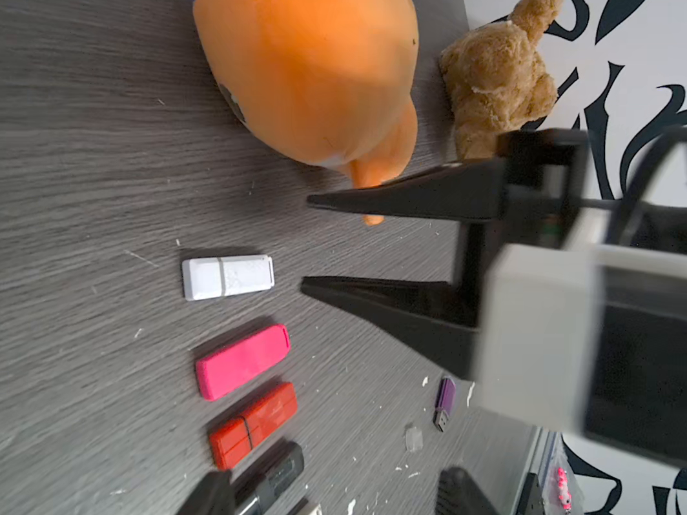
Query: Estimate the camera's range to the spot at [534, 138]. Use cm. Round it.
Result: 17
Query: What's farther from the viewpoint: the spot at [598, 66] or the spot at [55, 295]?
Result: spot at [598, 66]
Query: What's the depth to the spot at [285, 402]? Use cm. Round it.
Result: 24
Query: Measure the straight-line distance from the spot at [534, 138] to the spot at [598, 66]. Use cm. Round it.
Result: 61
